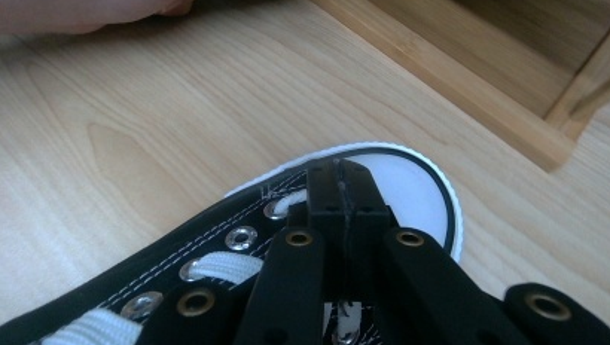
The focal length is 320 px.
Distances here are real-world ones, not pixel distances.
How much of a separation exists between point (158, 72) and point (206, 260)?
0.142 metres

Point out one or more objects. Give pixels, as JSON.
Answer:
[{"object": "white toe cap", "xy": [403, 192]}]

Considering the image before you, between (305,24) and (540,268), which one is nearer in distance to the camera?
(540,268)

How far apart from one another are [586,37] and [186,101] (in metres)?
0.277

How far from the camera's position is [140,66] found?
0.191 m

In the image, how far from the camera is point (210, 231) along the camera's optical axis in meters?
0.098

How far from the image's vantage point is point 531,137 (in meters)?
0.183

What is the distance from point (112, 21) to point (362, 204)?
17.2 cm

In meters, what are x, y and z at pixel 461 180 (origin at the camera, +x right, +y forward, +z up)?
(0.085, 0.176, -0.004)

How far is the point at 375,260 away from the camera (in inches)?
3.15

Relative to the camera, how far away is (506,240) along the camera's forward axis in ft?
0.536

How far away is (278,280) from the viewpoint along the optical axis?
0.060m

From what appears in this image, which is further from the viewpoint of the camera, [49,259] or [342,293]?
[49,259]

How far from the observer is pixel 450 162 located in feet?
0.591

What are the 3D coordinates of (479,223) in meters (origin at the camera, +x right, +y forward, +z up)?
(0.090, 0.166, -0.026)

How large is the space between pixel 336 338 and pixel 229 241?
0.132 feet

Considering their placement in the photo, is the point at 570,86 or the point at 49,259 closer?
the point at 49,259

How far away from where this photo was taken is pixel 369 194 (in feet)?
0.289
